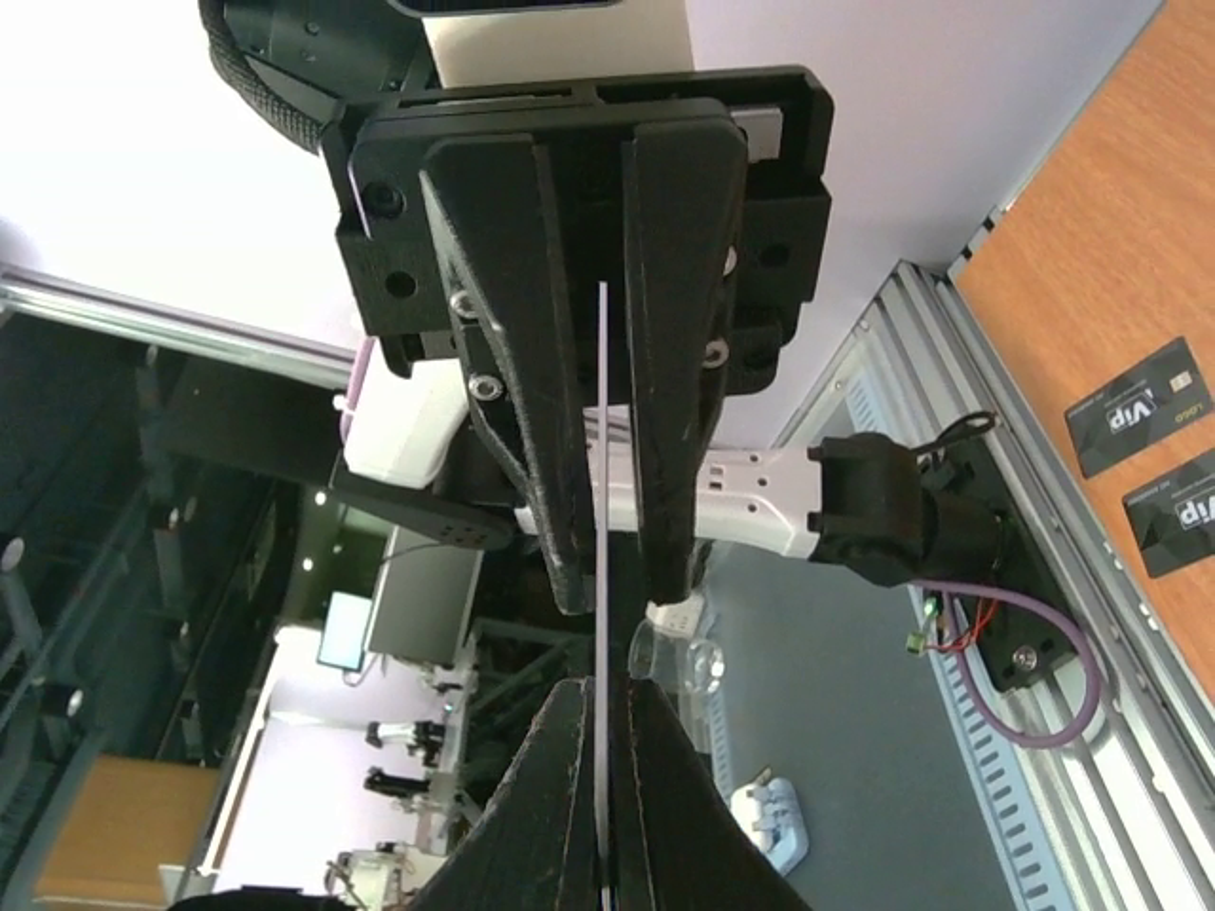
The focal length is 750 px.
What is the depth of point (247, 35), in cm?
20.4
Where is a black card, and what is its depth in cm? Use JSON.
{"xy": [1162, 393], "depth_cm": 43.1}
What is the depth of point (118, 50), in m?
0.568
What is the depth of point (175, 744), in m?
3.954
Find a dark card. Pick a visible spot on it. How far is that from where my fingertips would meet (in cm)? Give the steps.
Where the fingertips would meet: pixel (606, 714), depth ≈ 9.5 cm
Dark card: pixel (1170, 513), depth ≈ 41.0 cm
Forward = object depth - fingertip depth = 41.0 - 9.5 = 31.5 cm
Right of the fingertips ≈ 31.5 cm
Down from the fingertips ≈ 0.1 cm
Total distance = √(forward² + right² + down²) = √(31.5² + 31.5² + 0.1²) = 44.5 cm
